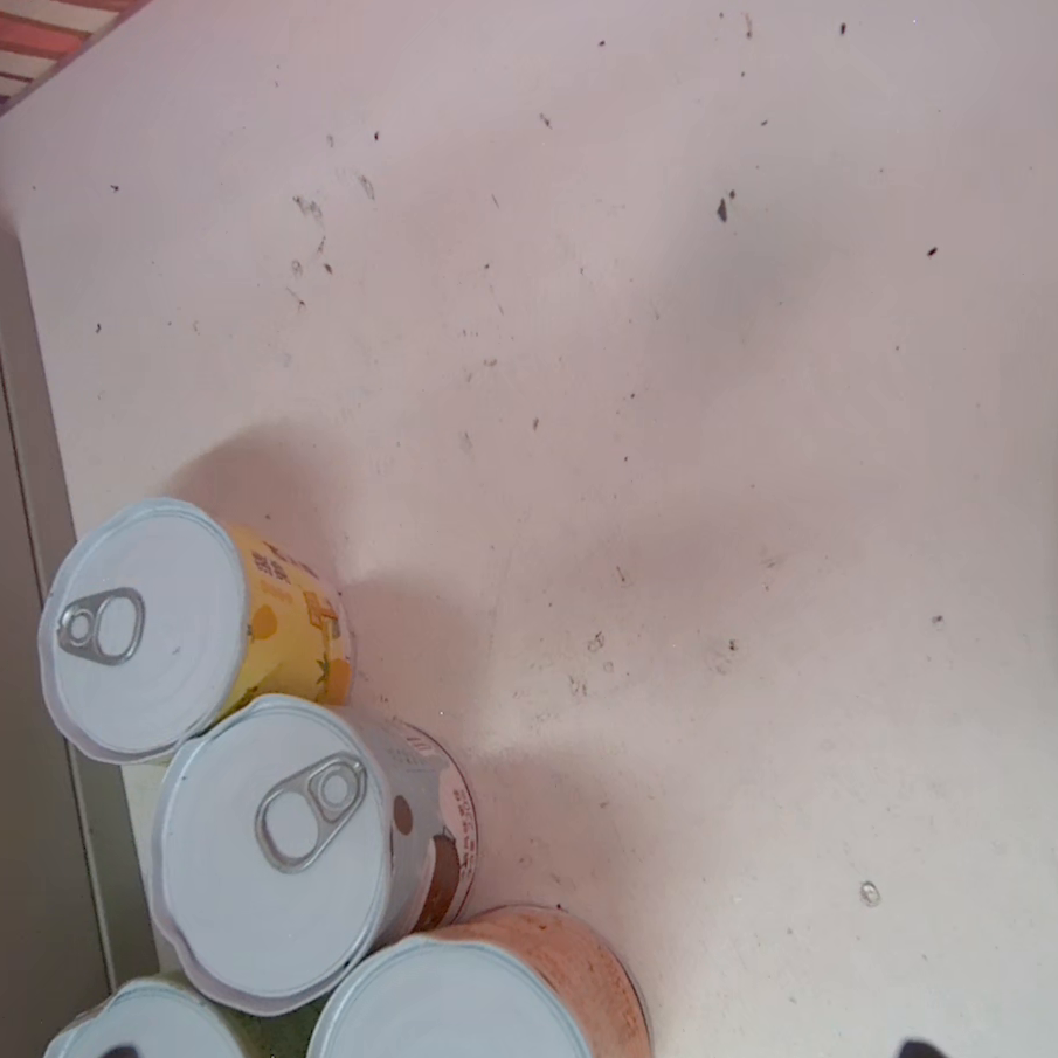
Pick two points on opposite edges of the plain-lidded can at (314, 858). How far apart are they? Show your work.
Actual span: about 7.1 cm
Edge pixels: (229, 717), (370, 952)
Span in the image = sqrt((370 - 229)^2 + (952 - 717)^2) = 274 px
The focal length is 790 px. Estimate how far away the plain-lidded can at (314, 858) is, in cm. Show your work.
Distance = focal length * actual span / span in the image = 790 * 7.1 / 274 = 20.5 cm
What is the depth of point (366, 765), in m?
0.203
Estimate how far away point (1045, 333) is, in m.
0.223
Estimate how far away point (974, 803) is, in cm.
20.8
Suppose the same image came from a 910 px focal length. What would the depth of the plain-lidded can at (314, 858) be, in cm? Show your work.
Distance = focal length * actual span / span in the image = 910 * 7.1 / 274 = 23.6 cm
